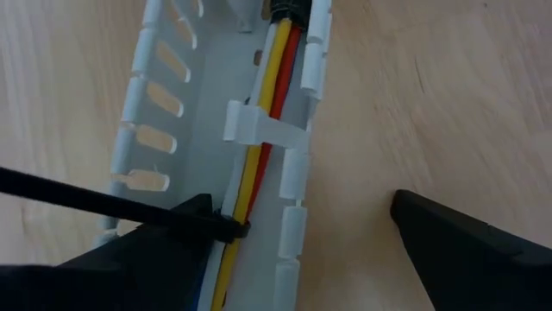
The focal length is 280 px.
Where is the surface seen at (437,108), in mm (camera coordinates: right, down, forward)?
(58, -18, 100)

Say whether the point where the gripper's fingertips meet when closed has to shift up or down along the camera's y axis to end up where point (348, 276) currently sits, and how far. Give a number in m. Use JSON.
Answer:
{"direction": "down", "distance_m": 0.022}

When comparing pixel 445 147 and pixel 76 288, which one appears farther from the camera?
pixel 445 147

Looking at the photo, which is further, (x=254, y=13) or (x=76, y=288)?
(x=254, y=13)

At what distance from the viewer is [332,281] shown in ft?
0.317

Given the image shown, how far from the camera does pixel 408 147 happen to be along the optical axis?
10.0 cm

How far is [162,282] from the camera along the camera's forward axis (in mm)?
69

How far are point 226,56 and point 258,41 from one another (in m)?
0.014

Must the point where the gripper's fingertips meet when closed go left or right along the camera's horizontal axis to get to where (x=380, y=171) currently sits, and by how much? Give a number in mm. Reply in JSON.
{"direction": "right", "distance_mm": 26}

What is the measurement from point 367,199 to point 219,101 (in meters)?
0.066

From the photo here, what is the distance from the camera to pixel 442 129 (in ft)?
0.326

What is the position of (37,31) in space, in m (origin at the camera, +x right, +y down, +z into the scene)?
(-0.098, -0.051, 0.113)

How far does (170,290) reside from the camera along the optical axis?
7.3cm

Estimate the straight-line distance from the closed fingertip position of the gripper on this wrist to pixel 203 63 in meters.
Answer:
0.069

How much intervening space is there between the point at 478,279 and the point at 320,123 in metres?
0.064

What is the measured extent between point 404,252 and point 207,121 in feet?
0.282

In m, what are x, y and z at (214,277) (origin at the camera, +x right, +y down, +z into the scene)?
(-0.022, 0.041, 0.095)

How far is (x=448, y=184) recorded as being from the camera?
0.098 meters

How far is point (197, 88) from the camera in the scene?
0.108m

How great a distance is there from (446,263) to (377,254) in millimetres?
22

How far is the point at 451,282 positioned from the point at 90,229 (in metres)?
0.122

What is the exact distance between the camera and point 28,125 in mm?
109

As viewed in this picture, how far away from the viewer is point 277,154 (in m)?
0.101

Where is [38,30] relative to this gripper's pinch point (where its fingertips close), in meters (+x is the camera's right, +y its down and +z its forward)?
(-0.108, -0.071, 0.003)
